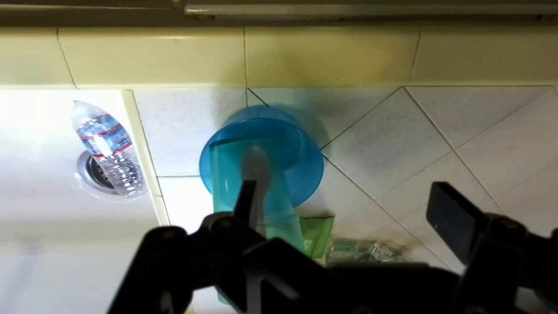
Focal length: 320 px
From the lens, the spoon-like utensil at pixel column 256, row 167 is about 31.3 centimetres away.
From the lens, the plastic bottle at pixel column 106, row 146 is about 49.2 centimetres away.
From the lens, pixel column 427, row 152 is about 36.2 centimetres away.
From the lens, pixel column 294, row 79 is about 29.9 centimetres away.
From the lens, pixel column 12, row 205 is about 63.0 centimetres away.
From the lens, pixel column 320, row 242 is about 43.4 centimetres away.
